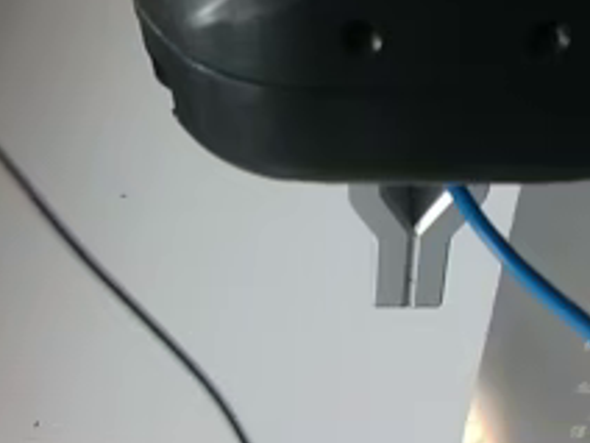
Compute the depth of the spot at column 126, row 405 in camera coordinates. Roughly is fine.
49 centimeters, roughly.
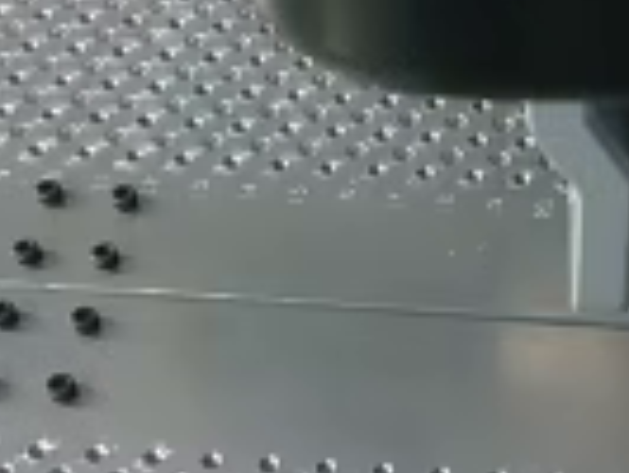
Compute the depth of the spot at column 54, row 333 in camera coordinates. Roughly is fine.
55 centimeters, roughly.
